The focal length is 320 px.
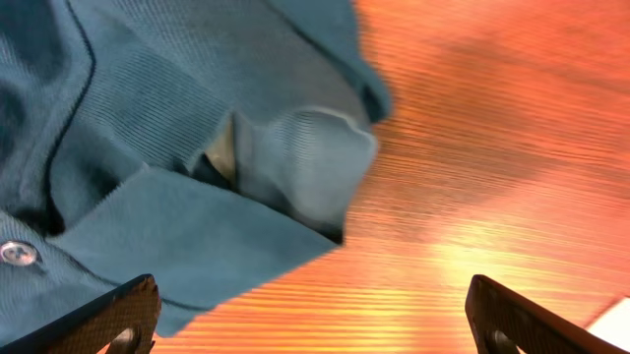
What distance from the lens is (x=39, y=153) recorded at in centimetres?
17.5

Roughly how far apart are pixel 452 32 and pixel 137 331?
7.94 inches

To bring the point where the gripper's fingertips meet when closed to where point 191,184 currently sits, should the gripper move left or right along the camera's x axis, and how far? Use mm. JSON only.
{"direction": "left", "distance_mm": 68}

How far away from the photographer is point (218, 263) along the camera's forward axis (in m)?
0.204

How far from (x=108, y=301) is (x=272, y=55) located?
0.127 m

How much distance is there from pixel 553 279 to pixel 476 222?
0.115m

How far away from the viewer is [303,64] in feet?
0.539

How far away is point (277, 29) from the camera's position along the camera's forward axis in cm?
16.1

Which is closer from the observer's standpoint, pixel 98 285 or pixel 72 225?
pixel 72 225

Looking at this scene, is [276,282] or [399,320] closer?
[276,282]

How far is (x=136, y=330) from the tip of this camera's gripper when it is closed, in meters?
0.048

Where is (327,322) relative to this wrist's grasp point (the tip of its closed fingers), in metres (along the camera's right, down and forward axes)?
(0.010, 0.084, 0.164)

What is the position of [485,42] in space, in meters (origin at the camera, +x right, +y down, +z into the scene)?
(0.100, -0.080, 0.187)

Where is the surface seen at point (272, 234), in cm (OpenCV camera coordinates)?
(-2.7, 3.6, 20.1)

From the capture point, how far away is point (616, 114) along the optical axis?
8.76 inches

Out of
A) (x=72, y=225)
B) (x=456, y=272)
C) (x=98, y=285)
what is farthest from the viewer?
(x=456, y=272)

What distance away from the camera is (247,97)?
0.162 metres

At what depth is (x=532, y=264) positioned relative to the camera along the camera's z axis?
0.270 metres

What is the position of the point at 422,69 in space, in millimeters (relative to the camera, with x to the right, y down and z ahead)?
(63, -64, 187)

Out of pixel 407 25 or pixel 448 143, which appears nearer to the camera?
pixel 407 25

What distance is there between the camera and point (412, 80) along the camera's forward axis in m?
0.189

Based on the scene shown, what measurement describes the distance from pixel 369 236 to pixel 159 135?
15.1cm

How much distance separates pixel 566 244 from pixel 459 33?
0.685 feet

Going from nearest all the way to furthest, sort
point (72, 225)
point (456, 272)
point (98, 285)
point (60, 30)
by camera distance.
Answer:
point (60, 30)
point (72, 225)
point (98, 285)
point (456, 272)

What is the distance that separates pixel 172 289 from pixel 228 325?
0.057 metres

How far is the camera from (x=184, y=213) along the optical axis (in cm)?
18.4

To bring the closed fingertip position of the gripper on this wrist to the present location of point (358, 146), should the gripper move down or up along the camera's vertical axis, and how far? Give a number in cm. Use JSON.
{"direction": "up", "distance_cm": 5.2}
